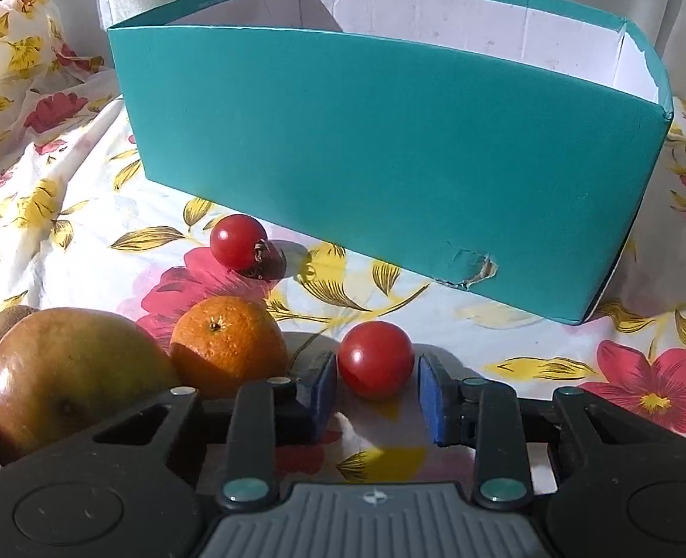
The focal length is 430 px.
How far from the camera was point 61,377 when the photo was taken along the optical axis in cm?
10.2

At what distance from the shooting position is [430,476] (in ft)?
0.456

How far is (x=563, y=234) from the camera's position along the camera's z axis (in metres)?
0.151

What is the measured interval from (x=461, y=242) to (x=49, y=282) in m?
0.224

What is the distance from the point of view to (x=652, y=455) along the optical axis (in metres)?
0.055

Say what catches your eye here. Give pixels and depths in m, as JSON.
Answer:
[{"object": "tomato", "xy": [376, 358], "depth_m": 0.151}, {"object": "orange", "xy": [227, 346], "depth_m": 0.144}, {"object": "box", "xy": [387, 179], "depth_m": 0.176}]

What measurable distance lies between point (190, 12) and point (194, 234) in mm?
165

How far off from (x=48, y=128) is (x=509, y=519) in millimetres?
508

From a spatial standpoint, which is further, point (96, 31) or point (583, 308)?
point (96, 31)

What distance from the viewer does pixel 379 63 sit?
0.461 feet

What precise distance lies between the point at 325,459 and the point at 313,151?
0.126 m

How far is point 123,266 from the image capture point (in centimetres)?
21.9

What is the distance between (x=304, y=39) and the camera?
5.81 inches

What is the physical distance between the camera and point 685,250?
8.17 inches

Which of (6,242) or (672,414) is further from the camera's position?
(6,242)

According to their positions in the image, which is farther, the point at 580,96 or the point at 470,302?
the point at 470,302

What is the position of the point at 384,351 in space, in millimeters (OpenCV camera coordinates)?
(14, 25, 151)

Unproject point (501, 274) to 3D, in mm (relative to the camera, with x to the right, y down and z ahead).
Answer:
(68, -2, 180)
